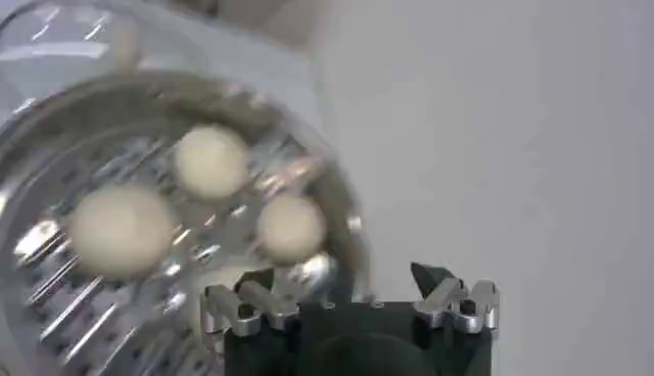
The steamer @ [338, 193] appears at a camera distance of 36 centimeters.
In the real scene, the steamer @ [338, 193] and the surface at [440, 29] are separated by 34 centimeters, point to point.
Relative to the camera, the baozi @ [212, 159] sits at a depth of 29 centimeters.
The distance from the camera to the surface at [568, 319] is 33 centimeters.
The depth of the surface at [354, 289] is 31 centimeters.
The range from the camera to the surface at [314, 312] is 14 centimeters.
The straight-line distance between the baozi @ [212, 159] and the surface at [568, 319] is 38 centimeters.
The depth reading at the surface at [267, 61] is 72 centimeters.
